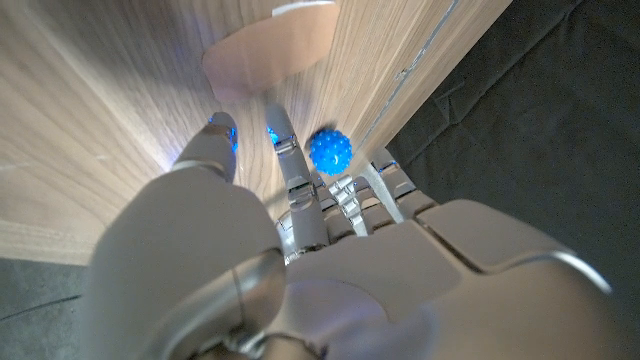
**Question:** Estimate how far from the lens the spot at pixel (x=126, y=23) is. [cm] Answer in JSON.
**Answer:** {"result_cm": 9.3}

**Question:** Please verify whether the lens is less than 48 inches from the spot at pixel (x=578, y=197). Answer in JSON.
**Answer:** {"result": true}

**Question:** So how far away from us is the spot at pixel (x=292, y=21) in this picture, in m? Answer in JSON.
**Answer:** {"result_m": 0.143}

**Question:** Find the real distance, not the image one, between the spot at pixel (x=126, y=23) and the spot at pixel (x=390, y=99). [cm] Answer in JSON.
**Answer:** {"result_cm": 39.5}

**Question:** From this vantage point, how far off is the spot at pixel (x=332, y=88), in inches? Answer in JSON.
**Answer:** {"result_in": 9.6}

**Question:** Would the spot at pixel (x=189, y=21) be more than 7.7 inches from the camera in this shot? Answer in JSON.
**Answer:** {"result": false}

